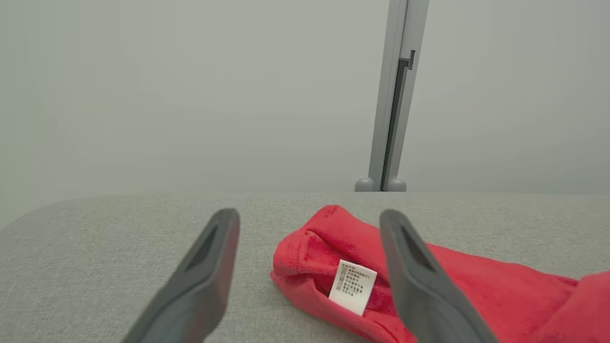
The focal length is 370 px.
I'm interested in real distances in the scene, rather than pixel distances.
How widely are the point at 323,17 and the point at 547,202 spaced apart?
1.497 ft

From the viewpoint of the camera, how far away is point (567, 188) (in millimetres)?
795

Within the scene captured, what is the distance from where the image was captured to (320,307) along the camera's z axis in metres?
0.25

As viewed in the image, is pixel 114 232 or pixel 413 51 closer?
pixel 114 232

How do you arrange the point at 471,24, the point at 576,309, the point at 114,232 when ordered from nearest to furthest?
1. the point at 576,309
2. the point at 114,232
3. the point at 471,24

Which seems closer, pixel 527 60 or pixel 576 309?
pixel 576 309

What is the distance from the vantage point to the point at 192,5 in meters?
0.65

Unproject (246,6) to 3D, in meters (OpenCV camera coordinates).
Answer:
(-0.096, -0.278, 0.648)

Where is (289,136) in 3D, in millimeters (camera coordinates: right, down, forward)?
(-28, -68, 746)

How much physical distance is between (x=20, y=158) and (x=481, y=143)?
3.072 ft

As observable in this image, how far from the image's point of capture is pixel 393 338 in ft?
0.73

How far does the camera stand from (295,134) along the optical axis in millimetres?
744

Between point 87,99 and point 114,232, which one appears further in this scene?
point 87,99

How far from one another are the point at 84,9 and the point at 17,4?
11.4 centimetres

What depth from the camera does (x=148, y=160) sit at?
2.510 feet

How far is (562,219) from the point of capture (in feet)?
1.34

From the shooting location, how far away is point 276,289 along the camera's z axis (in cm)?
29.8

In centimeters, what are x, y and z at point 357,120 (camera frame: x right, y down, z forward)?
(10.5, -9.9, 73.4)

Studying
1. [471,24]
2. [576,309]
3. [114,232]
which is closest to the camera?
[576,309]

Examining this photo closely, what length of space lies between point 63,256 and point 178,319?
13.76 inches

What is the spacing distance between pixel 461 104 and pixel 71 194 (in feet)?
2.68

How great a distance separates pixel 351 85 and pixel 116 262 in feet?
1.68

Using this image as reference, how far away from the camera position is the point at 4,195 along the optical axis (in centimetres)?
79.7
